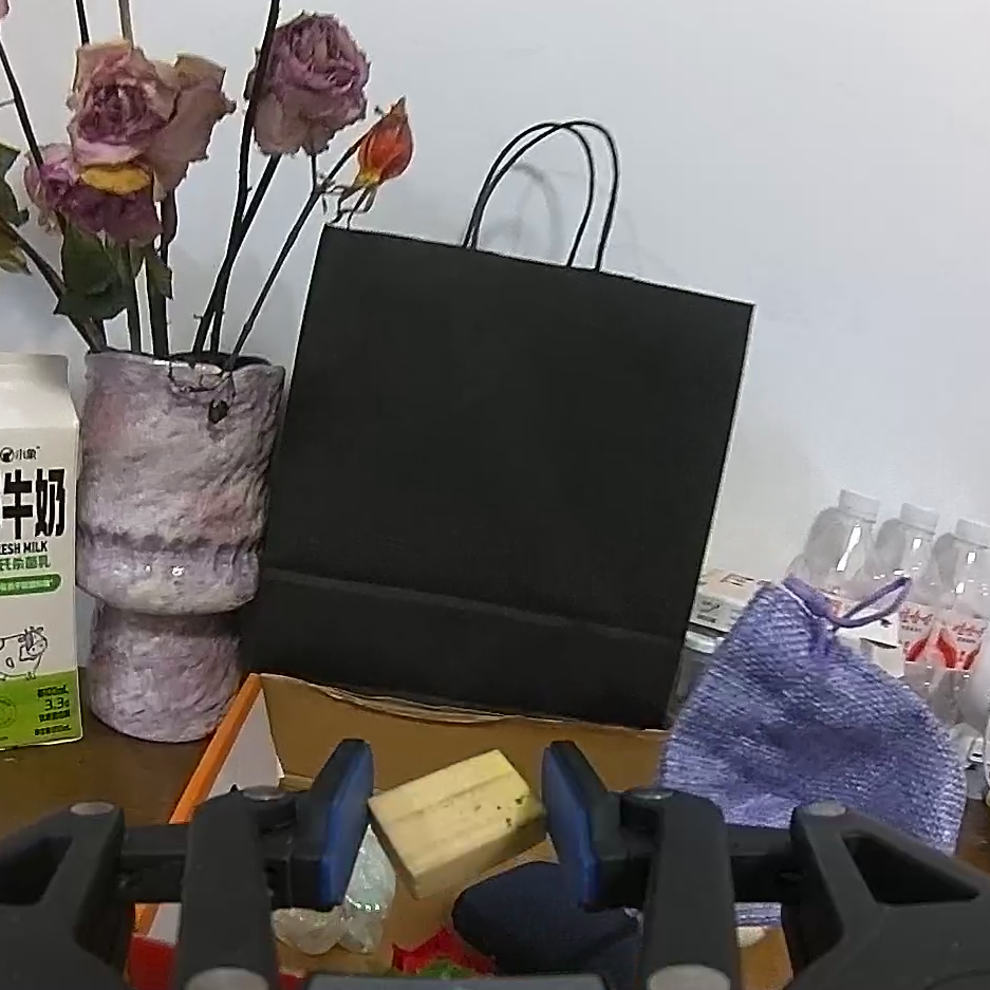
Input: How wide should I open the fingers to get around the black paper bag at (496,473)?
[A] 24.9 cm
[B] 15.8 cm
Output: [A]
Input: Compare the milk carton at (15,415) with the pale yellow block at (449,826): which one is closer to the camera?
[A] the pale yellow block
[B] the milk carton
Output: [A]
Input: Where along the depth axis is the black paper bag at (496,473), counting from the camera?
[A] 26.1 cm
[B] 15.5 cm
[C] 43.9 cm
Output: [C]
